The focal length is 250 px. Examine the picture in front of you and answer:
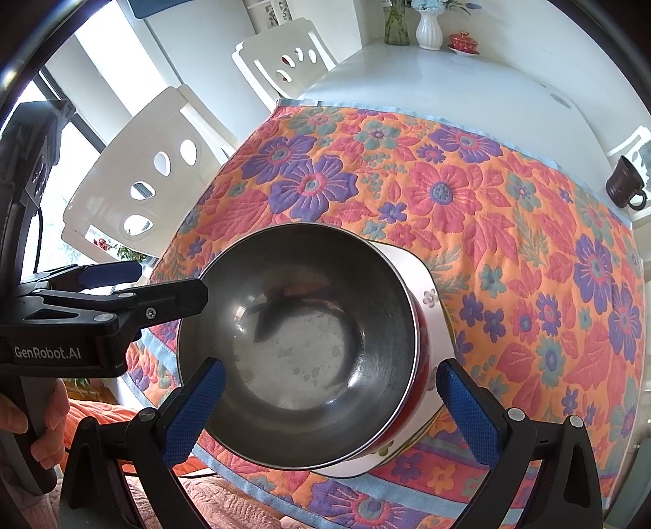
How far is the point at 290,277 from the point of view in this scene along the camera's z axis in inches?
5.79

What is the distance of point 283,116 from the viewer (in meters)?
0.37

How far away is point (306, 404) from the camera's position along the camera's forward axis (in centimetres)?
13.1

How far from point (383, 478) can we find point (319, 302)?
16.6cm

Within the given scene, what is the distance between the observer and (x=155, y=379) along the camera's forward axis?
24.7 centimetres

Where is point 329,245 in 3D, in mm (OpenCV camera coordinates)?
(1, -22, 129)

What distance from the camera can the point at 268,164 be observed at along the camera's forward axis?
329 mm

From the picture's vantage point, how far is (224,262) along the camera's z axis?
0.13 metres

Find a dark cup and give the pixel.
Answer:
[625,183]

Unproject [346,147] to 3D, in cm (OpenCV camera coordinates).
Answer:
(2.6, -19.7, 31.1)

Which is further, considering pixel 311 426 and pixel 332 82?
pixel 332 82

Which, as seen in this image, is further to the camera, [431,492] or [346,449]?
[431,492]

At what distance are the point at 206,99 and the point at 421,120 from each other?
0.48 meters

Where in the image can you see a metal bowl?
(297,346)

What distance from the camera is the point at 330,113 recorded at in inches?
14.20

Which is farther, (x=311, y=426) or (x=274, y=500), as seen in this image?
(x=274, y=500)

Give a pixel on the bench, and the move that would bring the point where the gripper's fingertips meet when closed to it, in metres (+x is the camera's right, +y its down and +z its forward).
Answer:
(468, 94), offset (0.303, -0.456, 0.224)

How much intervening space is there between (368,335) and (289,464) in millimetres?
81

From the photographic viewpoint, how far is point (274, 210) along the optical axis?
29.2cm
